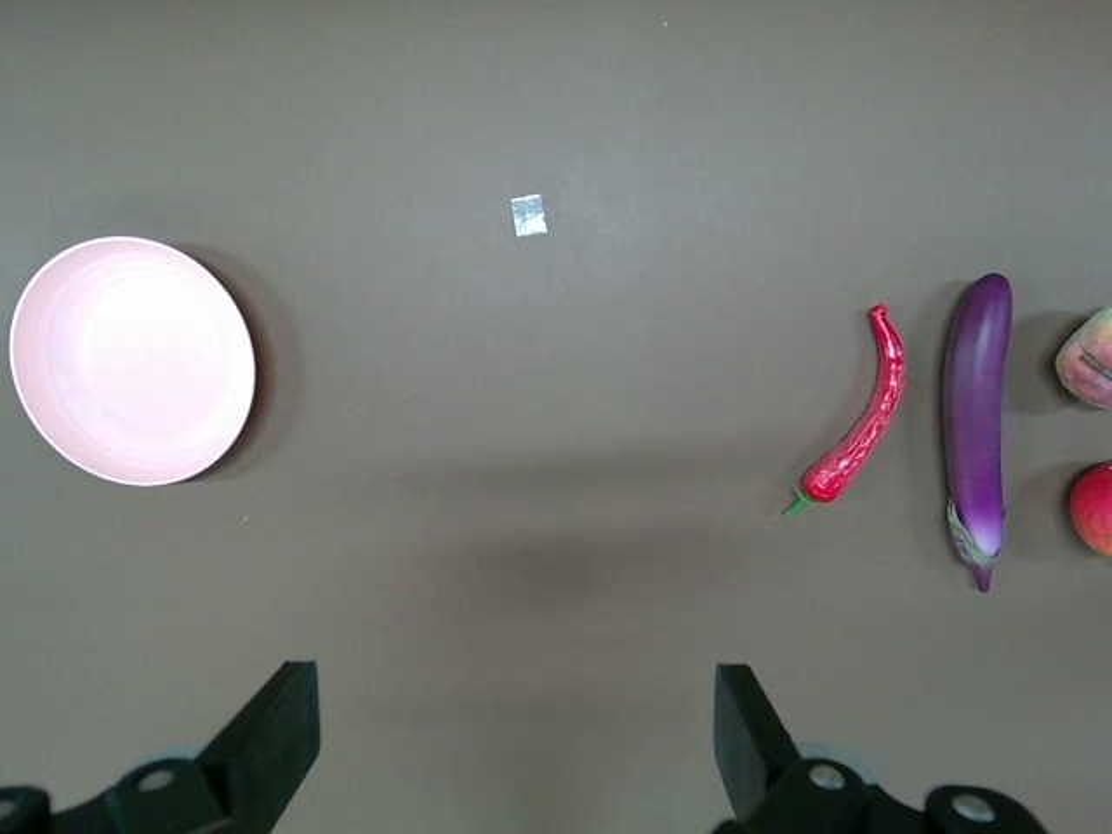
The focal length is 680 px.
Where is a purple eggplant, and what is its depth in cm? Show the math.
Pixel: (979, 329)
Edges: (969, 566), (980, 278)
Size in the image = √((980 - 969)² + (566 - 278)²) = 288 px
True size ≈ 22.7 cm
Depth = focal length × true size / size in the image = 680 × 22.7 / 288 = 53.6 cm
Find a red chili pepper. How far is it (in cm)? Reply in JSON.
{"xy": [824, 482], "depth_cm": 52.6}
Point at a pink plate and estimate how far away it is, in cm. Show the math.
Pixel: (132, 360)
Edges: (41, 269), (223, 451)
Size in the image = √((223 - 41)² + (451 - 269)²) = 257 px
True size ≈ 19.8 cm
Depth = focal length × true size / size in the image = 680 × 19.8 / 257 = 52.4 cm
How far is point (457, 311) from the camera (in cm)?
53.7
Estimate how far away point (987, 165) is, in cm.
50.3
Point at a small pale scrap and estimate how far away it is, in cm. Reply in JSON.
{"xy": [530, 221], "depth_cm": 52.4}
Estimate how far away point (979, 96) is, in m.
0.495
